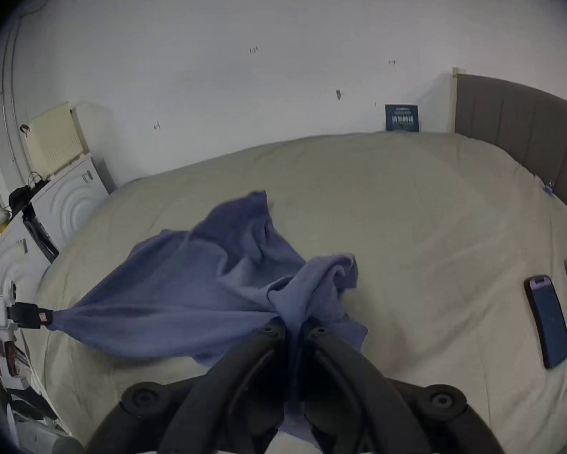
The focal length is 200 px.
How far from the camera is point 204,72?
2.431 ft

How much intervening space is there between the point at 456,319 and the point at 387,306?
0.09 meters

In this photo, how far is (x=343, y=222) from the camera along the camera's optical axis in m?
0.34

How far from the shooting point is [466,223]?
25.8 cm

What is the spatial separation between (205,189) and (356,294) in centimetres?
54.2

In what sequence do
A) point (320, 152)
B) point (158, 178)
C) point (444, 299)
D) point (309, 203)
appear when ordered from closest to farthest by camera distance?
point (444, 299), point (309, 203), point (320, 152), point (158, 178)

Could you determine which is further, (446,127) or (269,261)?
(446,127)

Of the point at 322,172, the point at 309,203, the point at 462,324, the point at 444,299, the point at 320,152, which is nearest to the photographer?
the point at 462,324

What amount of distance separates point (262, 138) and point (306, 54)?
45.8cm

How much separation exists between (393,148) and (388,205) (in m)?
0.36

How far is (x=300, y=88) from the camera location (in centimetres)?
77.6

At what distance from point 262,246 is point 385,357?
0.22 m

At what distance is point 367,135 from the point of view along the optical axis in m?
0.77

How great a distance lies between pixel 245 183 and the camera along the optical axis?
56.7cm

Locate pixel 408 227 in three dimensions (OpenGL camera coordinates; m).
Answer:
(0.207, 0.001, -0.293)

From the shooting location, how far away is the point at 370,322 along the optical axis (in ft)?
0.65

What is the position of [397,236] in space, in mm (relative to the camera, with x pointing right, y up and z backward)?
(180, -14, -286)

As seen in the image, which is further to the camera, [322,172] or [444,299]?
[322,172]

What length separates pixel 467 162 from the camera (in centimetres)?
40.7

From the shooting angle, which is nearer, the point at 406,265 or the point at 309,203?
the point at 406,265

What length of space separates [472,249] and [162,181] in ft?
3.66

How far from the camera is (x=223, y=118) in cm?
88.5

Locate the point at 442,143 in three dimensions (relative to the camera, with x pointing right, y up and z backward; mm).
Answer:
(585, 319, -554)
